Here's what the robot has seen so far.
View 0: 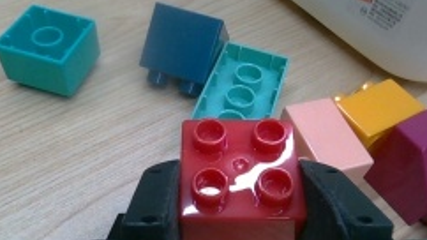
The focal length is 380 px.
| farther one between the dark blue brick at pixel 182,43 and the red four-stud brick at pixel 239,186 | dark blue brick |
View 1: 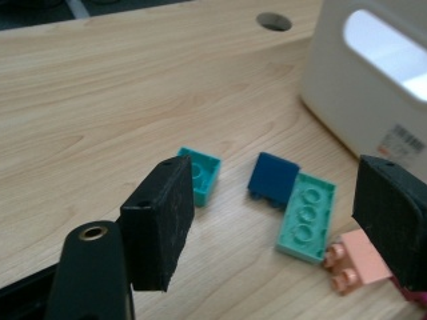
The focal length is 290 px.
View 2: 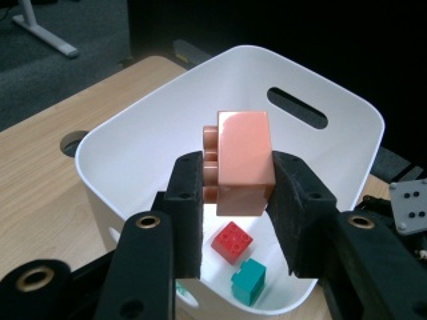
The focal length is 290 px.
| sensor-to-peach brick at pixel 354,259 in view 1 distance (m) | 0.17 |
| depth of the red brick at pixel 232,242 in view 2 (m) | 0.30 |
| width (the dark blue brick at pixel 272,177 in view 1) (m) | 0.03 |
